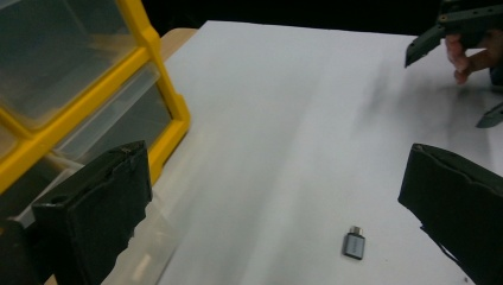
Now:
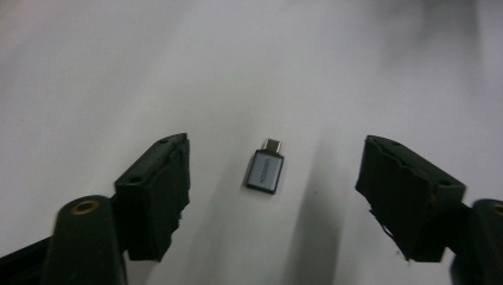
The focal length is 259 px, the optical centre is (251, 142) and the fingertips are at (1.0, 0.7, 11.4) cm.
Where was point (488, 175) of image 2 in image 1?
out of view
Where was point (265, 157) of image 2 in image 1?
[354, 237]
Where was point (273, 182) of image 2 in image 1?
[360, 252]
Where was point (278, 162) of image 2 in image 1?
[361, 240]
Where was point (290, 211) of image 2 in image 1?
[372, 271]
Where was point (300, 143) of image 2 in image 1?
[373, 229]
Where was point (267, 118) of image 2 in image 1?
[350, 212]
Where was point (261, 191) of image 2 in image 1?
[353, 258]
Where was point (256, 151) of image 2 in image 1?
[348, 233]
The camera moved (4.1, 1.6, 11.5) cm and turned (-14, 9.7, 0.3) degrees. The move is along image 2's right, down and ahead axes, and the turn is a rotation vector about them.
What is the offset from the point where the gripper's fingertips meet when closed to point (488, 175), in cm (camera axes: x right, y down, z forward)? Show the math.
Match in image 1: out of view, so can't triangulate
Estimated depth: about 13.0 cm
Right of the camera = (x - centre x) * depth / focal length = (488 - 251) * 13.0 / 259 = 11.9 cm
Down from the camera = (y - centre y) * depth / focal length = (175 - 142) * 13.0 / 259 = 1.7 cm
From the fingertips = (right, down, depth) - fingertips = (11.9, 1.7, 13.0) - (1.0, 0.7, 11.4) = (10.9, 1.0, 1.6) cm
Would the fingertips close on that exact spot? no
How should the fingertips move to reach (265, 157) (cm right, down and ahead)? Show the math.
Match in image 1: (354, 237)
Lens distortion: small
Without the rotation = (354, 237) rotated by (14, -9.7, -0.3) degrees = (302, 167)
Parallax in x = 302 - 265 = 37 px
Pixels from centre = 302 - 251 = 51 px
Depth = (focal length * move right - pixels from centre * move ahead) / parallax = (259 * 4.1 - 51 * 11.5) / 37 = (1061.9 - 586.5) / 37 = 475.4 / 37 = 12.8 cm
Right of the camera = (x - centre x) * depth / focal length = (265 - 251) * 12.8 / 259 = 0.7 cm
Down from the camera = (y - centre y) * depth / focal length = (157 - 142) * 12.8 / 259 = 0.7 cm
From the fingertips = (right, down, depth) - fingertips = (0.7, 0.7, 12.8) - (1.0, 0.7, 11.4) = (-0.3, 0.0, 1.4) cm
Would the fingertips close on that exact spot? maybe
